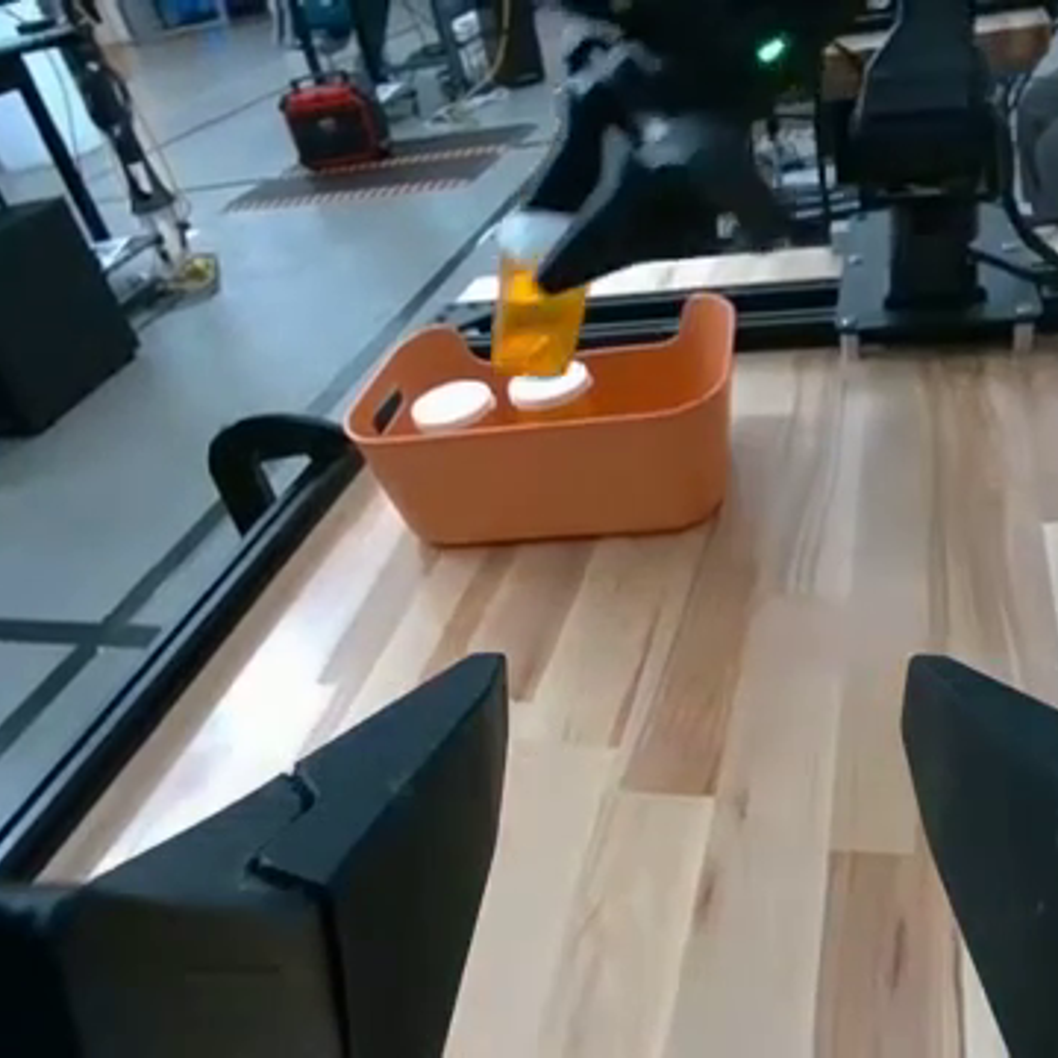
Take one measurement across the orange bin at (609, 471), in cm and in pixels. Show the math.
Physical size ≈ 18.5 cm
Opposite edges: (362, 452), (729, 406)
Size in pixels = √((729 - 362)² + (452 - 406)²) = 370 px
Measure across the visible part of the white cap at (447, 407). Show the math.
Physical size ≈ 4.5 cm
Opposite edges: (412, 416), (492, 396)
Size in pixels = √((492 - 412)² + (416 - 396)²) = 82 px
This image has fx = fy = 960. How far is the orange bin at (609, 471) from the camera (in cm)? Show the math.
Depth = focal length × physical size / size in pixels = 960 × 18.5 / 370 = 48.0 cm
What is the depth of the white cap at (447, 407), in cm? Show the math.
Depth = focal length × physical size / size in pixels = 960 × 4.5 / 82 = 52.7 cm
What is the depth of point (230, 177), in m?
4.992
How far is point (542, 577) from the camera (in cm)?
48.9
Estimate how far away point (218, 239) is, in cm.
422.0
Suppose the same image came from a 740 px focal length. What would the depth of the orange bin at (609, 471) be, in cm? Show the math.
Depth = focal length × physical size / size in pixels = 740 × 18.5 / 370 = 37.0 cm
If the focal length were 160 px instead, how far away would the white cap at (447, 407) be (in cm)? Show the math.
Depth = focal length × physical size / size in pixels = 160 × 4.5 / 82 = 8.8 cm
